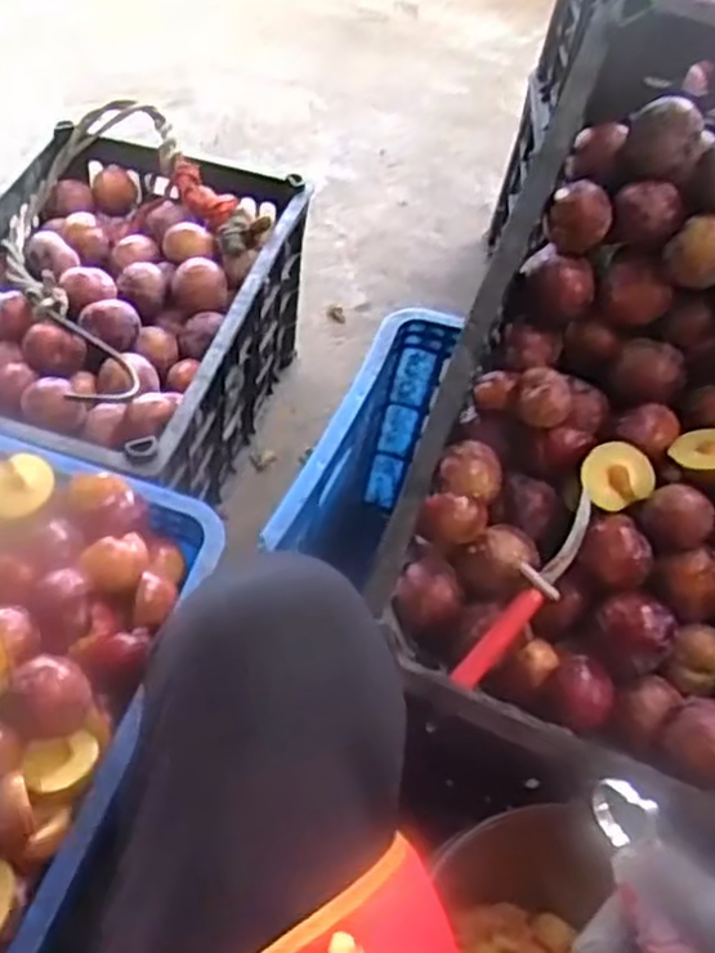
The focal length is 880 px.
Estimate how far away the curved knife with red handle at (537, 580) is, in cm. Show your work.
Edge pixels: (589, 493), (459, 686)
Real span ≈ 17.1 cm
Span in pixels = √((589 − 459)² + (686 − 493)²) = 233 px
Depth = focal length × real span / span in pixels = 880 × 17.1 / 233 = 64.6 cm
